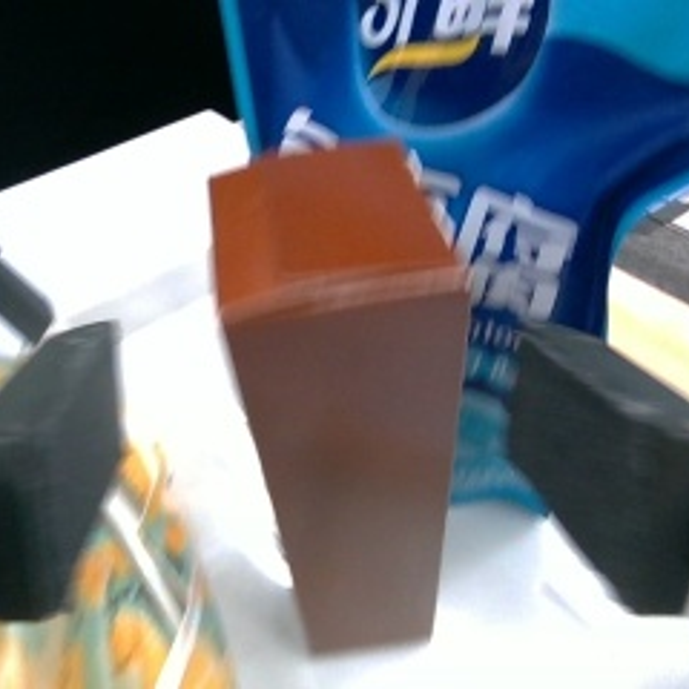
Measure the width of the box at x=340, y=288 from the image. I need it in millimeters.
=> It's about 47 millimeters across.
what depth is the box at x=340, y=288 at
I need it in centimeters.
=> I'd say 11.8 centimeters.
